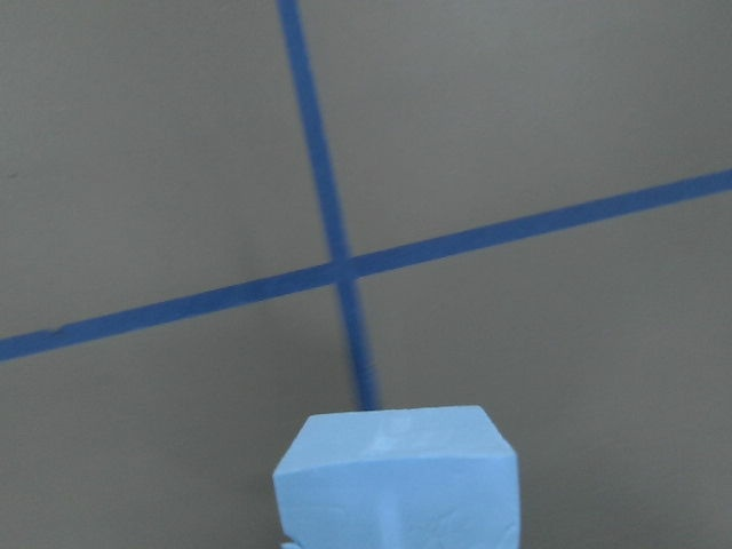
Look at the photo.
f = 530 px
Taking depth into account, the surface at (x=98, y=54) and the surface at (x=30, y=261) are 106 millimeters apart.
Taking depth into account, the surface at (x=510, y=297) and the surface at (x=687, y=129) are 124 millimeters apart.
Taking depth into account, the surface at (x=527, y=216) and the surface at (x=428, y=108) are 72 millimeters apart.
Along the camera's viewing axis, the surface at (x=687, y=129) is 264 millimeters out.
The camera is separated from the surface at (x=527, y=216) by 257 millimeters.
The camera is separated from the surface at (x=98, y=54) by 259 millimeters.
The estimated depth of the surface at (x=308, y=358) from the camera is 248 millimeters.
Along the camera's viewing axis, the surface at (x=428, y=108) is 261 millimeters out.
